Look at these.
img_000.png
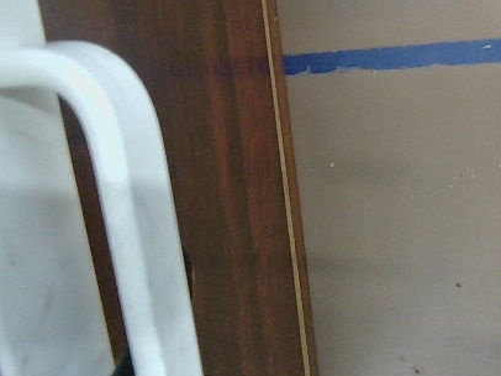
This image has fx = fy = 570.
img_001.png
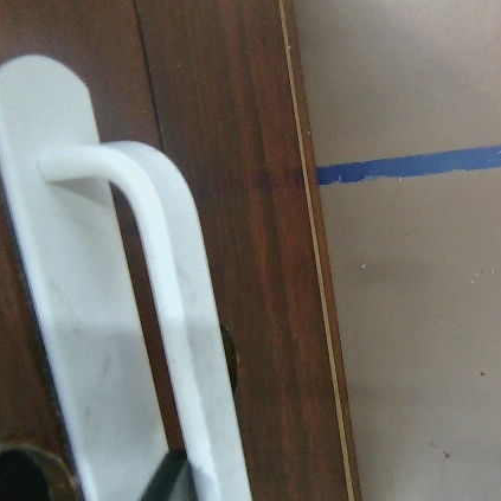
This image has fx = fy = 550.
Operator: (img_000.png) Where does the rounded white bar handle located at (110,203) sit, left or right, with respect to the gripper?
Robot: left
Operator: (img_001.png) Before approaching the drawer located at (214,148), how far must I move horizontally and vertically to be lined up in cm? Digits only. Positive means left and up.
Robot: (5.2, 9.4)
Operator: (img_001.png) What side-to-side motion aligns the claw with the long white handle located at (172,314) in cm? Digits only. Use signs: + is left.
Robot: 4.6
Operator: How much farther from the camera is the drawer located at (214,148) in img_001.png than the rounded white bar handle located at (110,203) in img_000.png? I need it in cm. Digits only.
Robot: 8.9
